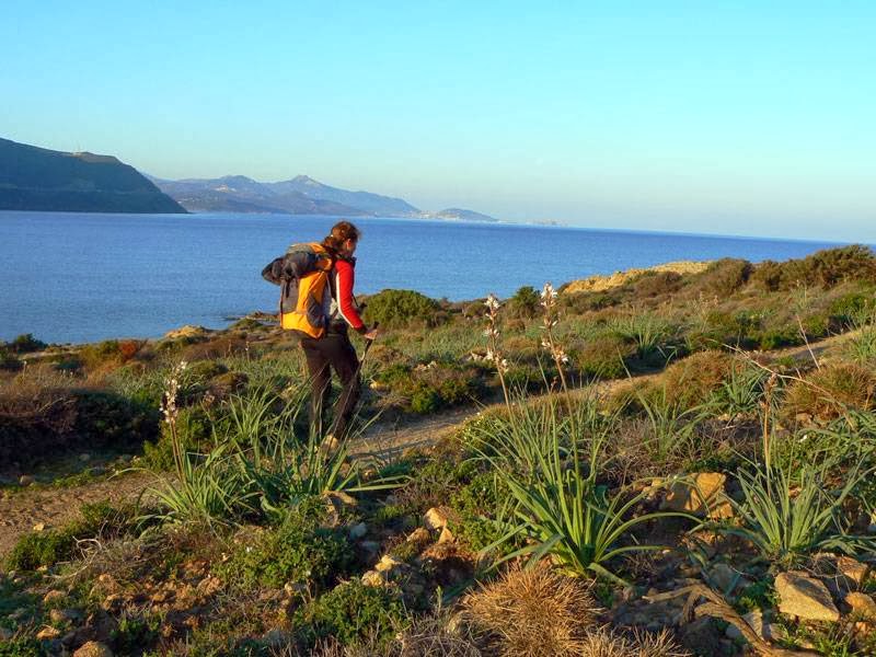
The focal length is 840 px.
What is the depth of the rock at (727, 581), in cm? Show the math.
Endpoints: (710, 568), (736, 588)
Actual span ≈ 16.4 cm
Span in pixels = √((736 − 710)² + (588 − 568)²) = 33 px
Distance = focal length × actual span ÷ span in pixels = 840 × 16.4 ÷ 33 = 417.5 cm
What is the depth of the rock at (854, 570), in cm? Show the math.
Endpoints: (836, 560), (866, 577)
Actual span ≈ 16.5 cm
Span in pixels = √((866 − 836)² + (577 − 560)²) = 34 px
Distance = focal length × actual span ÷ span in pixels = 840 × 16.5 ÷ 34 = 407.6 cm
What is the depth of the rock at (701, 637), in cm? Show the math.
Endpoints: (681, 634), (721, 634)
Actual span ≈ 17.6 cm
Span in pixels = 721 − 681 = 40 px
Distance = focal length × actual span ÷ span in pixels = 840 × 17.6 ÷ 40 = 369.6 cm
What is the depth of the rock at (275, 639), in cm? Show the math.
Endpoints: (261, 638), (289, 638)
Actual span ≈ 13.3 cm
Span in pixels = 289 − 261 = 28 px
Distance = focal length × actual span ÷ span in pixels = 840 × 13.3 ÷ 28 = 399.0 cm
